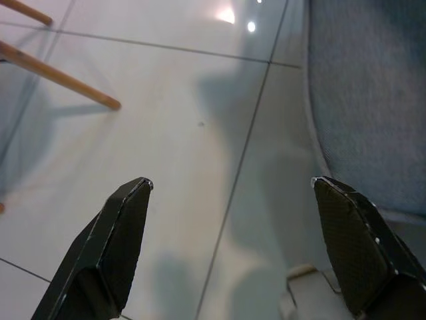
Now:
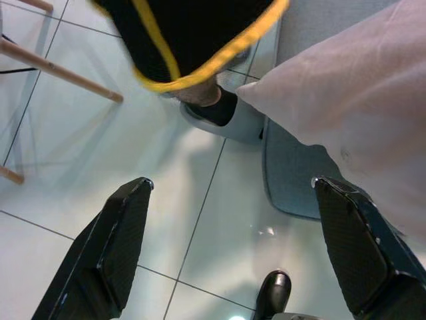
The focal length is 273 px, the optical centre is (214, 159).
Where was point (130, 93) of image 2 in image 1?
[128, 98]
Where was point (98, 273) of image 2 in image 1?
on the gripper
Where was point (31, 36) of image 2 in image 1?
[29, 51]
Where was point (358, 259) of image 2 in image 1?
on the gripper
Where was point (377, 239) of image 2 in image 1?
on the gripper
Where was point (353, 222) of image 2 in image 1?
on the gripper
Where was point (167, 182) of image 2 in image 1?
[172, 199]
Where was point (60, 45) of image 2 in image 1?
[57, 56]
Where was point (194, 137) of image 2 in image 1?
[205, 140]
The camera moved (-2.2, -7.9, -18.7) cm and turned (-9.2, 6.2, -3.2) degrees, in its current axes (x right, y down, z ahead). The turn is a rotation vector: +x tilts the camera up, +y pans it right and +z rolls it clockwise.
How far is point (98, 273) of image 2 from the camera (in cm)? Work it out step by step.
In image 1: it moves with the camera, so can't triangulate
Depth by eye ≈ 6.7 cm
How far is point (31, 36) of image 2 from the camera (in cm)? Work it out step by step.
In image 1: (29, 51)
Lens distortion: small
Corrected for the turn = (29, 51) rotated by (9.2, -6.2, 3.2) degrees = (-29, -30)
Disparity in y = -30 - 36 = -66 px
Pixels from centre = -30 - 159 = -189 px
Depth = (focal length * move down - pixels from centre * move ahead) / disparity = (273 * (-7.9) - (-189) * (-18.7)) / (-66) = (-2156.7 - 3534.3) / (-66) = -5691 / (-66) = 86.2 cm
